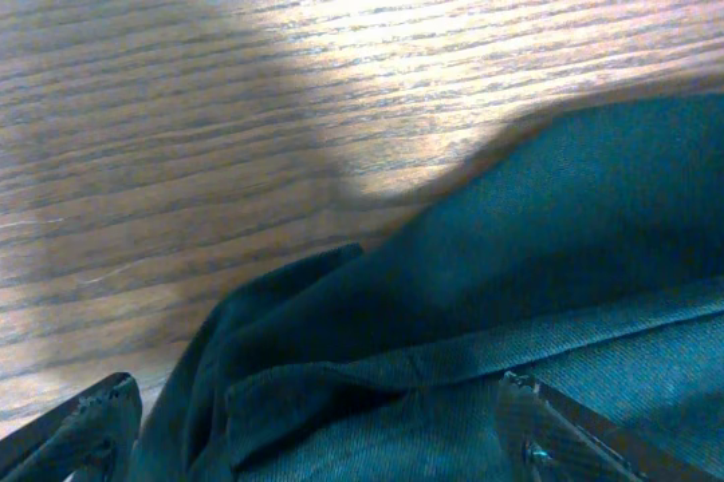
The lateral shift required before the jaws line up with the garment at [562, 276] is 8.6 centimetres right.
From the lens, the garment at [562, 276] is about 15.1 centimetres away.
